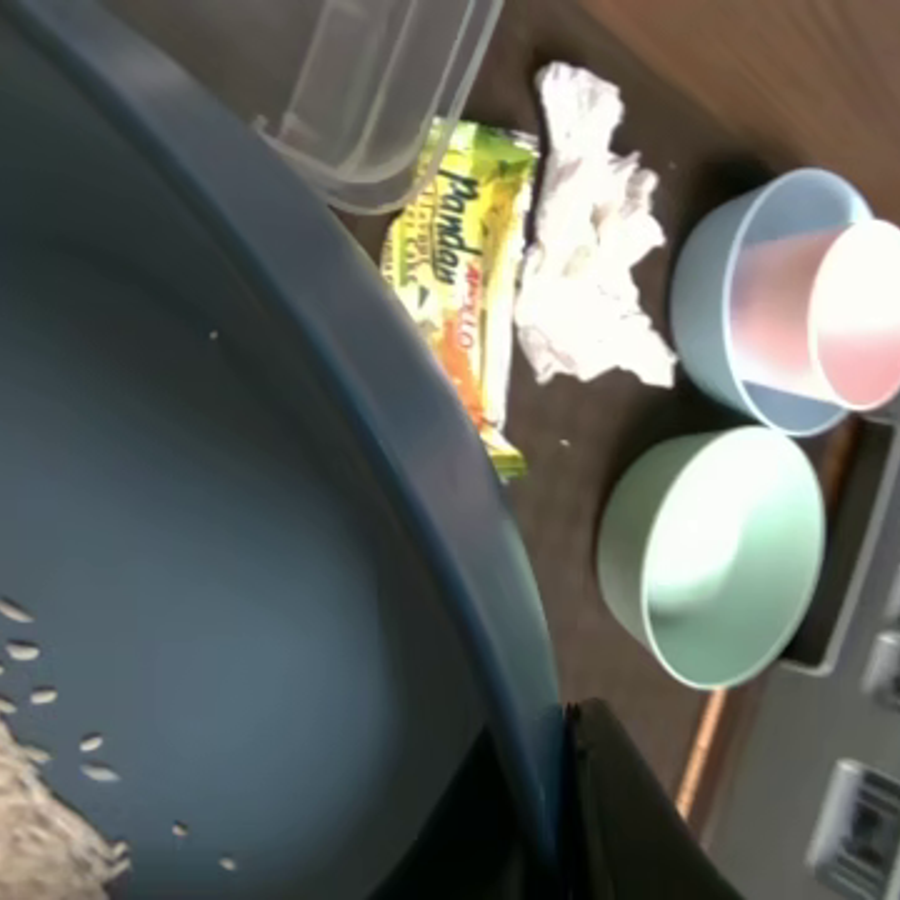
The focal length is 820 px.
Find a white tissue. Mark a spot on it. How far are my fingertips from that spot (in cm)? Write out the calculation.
Where the fingertips would meet: at (535, 739), depth ≈ 9.5 cm
White tissue: at (583, 328), depth ≈ 33.0 cm
Ahead = object depth - fingertip depth = 33.0 - 9.5 = 23.5 cm
Right of the fingertips ≈ 1.7 cm
Down from the fingertips ≈ -8.4 cm
Total distance = √(ahead² + right² + down²) = √(23.5² + 1.7² + (-8.4)²) = 25.0 cm
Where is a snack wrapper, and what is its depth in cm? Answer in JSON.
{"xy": [456, 236], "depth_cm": 30.5}
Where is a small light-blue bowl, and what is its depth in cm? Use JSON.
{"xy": [806, 201], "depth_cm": 37.1}
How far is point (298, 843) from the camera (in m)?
0.125
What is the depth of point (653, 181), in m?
0.333
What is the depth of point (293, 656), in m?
0.114
